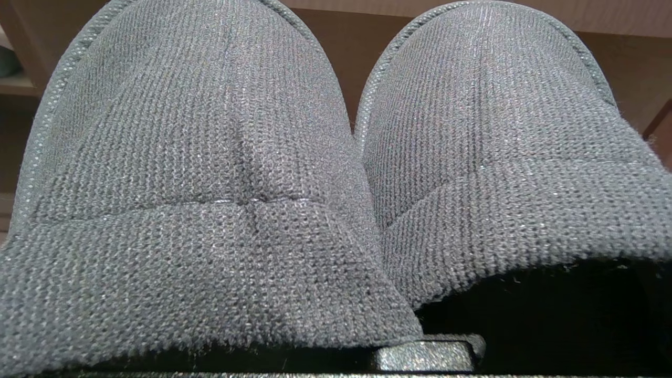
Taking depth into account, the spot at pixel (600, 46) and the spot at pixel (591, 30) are 1.4 inches apart.
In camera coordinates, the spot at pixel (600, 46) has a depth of 22.6 inches.
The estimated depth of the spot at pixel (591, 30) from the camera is 22.1 inches.
